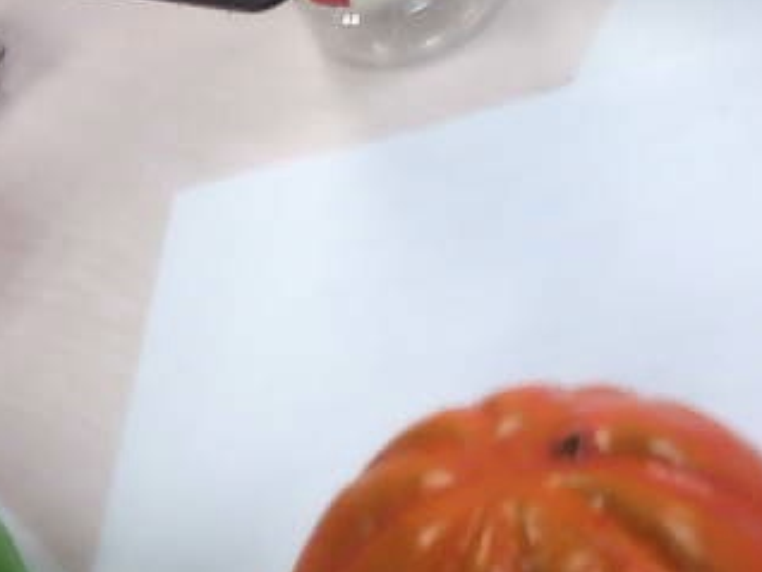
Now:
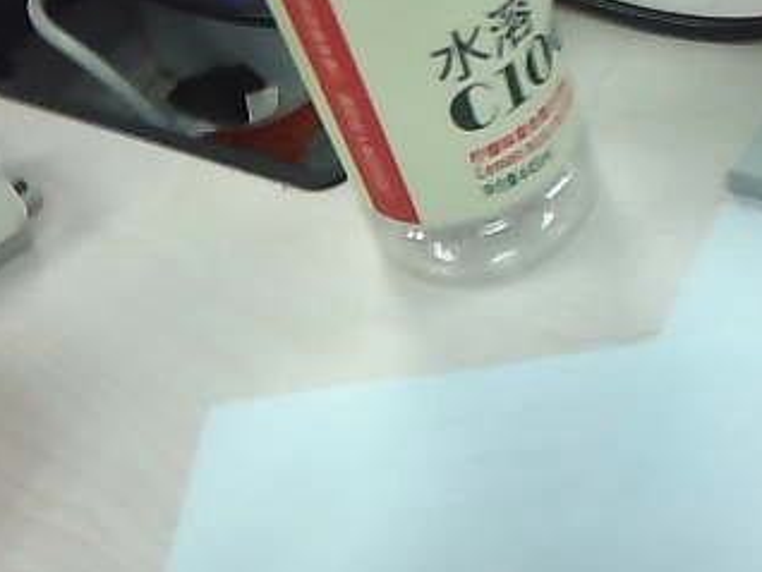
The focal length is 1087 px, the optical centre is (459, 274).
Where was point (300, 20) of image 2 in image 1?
out of view
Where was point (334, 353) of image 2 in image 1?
[284, 135]
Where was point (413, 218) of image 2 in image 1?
[344, 1]
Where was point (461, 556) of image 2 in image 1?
[404, 272]
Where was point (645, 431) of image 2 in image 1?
[561, 157]
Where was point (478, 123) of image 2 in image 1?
out of view
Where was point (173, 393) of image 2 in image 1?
[141, 186]
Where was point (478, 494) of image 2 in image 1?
[417, 224]
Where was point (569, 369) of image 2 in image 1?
[493, 119]
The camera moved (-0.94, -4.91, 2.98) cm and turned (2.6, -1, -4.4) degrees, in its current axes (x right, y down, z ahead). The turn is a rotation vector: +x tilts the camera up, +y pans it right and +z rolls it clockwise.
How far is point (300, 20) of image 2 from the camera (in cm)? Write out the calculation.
Same point in image 1: out of view, so can't triangulate
Depth by eye ≈ 23.6 cm
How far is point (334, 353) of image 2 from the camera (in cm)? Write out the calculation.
Same point in image 1: (284, 135)
Lens distortion: small
Without the rotation = (284, 135) rotated by (-2.6, 1, 4.4) degrees = (313, 173)
Parallax in y = 173 - 353 = -180 px
Pixels from centre = 173 - 274 = -101 px
Depth = (focal length × move down - pixels from centre × move ahead) / parallax = (1087 × (-4.91) - (-101) × 2.98) / (-180) = (-5337.17 - (-300.98)) / (-180) = -5036.19 / (-180) = 28.0 cm
